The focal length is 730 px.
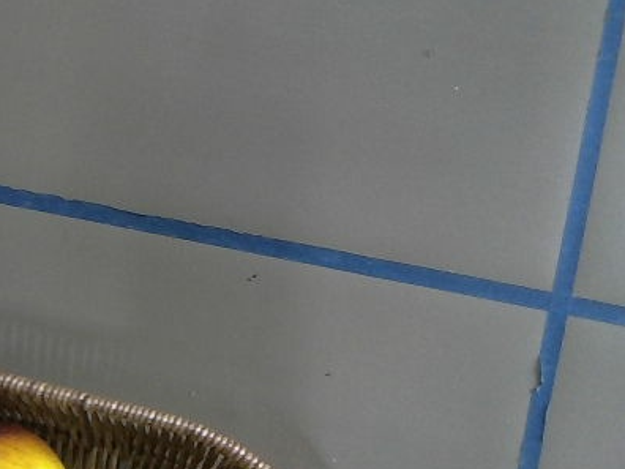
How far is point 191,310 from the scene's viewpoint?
39.1 centimetres

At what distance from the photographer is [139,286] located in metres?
0.39

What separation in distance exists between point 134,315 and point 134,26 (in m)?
0.16

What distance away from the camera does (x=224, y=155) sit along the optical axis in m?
0.39

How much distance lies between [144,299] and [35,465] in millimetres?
96

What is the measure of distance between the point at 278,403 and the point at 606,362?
6.72 inches

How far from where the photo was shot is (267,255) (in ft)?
1.28

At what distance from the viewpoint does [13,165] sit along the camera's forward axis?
392 millimetres

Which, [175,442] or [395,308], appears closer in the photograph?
[175,442]

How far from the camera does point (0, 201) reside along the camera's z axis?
393 millimetres

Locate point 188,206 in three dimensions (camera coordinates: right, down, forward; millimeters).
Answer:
(-67, -15, 390)

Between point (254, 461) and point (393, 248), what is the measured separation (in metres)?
0.13

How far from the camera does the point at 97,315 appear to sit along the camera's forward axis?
0.39 metres

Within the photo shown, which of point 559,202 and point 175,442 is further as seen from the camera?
point 559,202

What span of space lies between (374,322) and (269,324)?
5.6 centimetres

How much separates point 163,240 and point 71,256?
51mm

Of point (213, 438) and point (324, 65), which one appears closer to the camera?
point (213, 438)

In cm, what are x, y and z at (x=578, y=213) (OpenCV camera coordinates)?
(13.8, -1.1, 38.6)

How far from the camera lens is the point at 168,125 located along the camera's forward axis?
390 millimetres

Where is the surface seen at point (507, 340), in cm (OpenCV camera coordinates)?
(10.1, 5.5, 38.8)

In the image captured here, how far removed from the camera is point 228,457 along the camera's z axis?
345 mm
